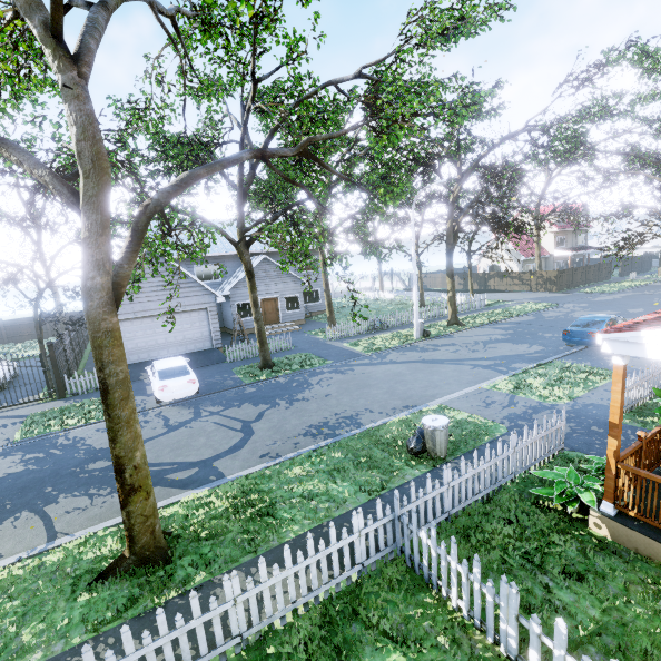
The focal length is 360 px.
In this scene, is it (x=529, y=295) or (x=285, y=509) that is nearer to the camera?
(x=285, y=509)

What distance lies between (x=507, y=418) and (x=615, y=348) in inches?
227

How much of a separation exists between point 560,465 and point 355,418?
5.69 metres

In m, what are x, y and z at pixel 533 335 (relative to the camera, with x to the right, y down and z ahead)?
(11.55, 0.32, 20.47)

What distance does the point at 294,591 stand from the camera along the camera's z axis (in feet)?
16.7

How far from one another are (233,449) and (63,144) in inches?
327

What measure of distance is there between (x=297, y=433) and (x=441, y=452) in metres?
4.40

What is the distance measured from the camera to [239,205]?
53.6 feet

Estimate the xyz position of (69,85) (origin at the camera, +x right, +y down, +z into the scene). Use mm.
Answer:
(-3754, -3517, 5096)

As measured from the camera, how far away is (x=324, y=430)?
11.2m

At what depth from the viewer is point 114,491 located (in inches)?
347

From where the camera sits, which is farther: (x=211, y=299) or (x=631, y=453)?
(x=211, y=299)

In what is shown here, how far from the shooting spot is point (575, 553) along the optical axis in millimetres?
5749

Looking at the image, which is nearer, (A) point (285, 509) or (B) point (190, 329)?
(A) point (285, 509)

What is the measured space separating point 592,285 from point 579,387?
111 ft

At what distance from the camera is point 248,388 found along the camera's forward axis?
15641 mm

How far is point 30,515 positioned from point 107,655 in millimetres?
6226

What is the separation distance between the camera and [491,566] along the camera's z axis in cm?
563

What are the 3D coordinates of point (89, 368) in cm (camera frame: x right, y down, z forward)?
(-1420, 230, 2071)

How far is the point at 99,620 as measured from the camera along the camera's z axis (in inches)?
210

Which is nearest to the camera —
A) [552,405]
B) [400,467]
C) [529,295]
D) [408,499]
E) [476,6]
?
[408,499]

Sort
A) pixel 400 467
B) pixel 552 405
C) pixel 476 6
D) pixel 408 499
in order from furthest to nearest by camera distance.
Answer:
pixel 476 6 → pixel 552 405 → pixel 400 467 → pixel 408 499

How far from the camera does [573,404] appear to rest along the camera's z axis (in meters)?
11.2
